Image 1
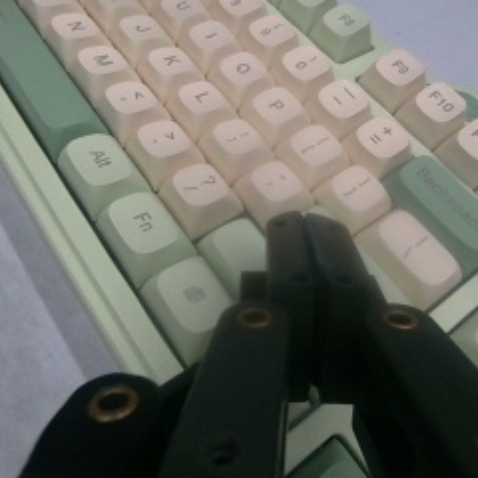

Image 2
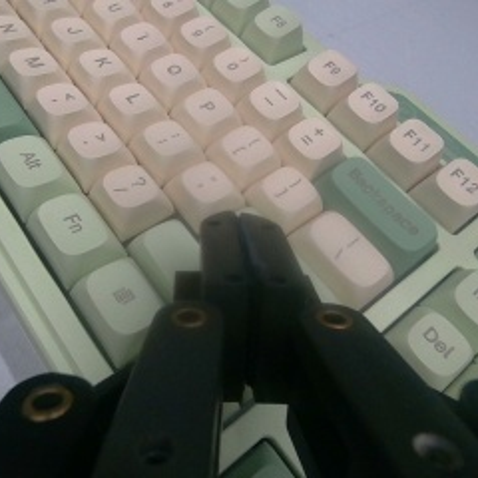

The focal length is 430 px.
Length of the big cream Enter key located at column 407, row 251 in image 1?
26 millimeters
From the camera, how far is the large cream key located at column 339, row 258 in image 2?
114 millimeters
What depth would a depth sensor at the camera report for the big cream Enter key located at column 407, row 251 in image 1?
116 millimeters
